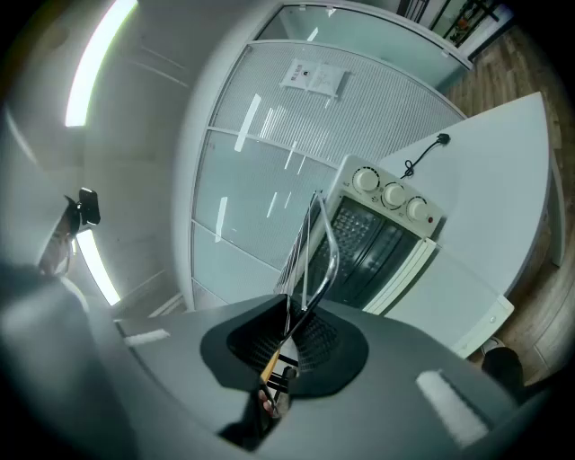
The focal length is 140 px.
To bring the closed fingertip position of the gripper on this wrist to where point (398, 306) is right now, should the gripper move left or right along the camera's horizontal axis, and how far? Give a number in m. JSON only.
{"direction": "right", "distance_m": 0.268}

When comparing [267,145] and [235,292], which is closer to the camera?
[267,145]

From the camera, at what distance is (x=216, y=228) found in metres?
1.416

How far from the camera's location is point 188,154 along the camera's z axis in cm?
124.0

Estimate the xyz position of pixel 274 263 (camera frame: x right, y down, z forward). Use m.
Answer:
(-0.157, 0.358, 1.335)

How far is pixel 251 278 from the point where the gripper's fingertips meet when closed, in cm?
155.3

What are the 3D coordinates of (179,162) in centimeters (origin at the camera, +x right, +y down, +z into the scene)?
(-136.9, -81.7, 130.4)

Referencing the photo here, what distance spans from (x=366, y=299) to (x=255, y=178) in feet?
3.729

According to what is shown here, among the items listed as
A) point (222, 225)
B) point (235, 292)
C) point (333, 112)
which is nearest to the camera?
point (333, 112)

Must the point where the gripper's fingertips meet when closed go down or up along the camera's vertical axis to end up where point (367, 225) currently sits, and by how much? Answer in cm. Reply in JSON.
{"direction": "up", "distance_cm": 6.1}

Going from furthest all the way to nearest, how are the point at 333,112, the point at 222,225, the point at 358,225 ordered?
the point at 222,225
the point at 333,112
the point at 358,225

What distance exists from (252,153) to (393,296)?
127.0 cm

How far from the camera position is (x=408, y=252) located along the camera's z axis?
259 mm

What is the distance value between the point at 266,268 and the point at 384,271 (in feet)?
3.981

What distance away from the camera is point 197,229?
1.515 meters

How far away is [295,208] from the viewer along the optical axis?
110.7 cm

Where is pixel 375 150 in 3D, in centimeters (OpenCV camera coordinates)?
(61.4, -56.2, 80.9)

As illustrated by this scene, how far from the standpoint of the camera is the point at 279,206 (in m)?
1.134

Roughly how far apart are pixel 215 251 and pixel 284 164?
127.5 cm

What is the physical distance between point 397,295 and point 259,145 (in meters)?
1.257

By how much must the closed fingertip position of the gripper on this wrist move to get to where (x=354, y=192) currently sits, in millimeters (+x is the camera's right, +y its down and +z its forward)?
(129, -121, 134)

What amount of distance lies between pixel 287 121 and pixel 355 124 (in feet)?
1.702

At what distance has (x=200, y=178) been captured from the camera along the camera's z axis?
1.287 m

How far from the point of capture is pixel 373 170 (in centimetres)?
21.9

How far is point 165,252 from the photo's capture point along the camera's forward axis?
1.931 metres

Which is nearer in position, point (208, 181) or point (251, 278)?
point (208, 181)

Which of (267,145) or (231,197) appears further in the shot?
(231,197)
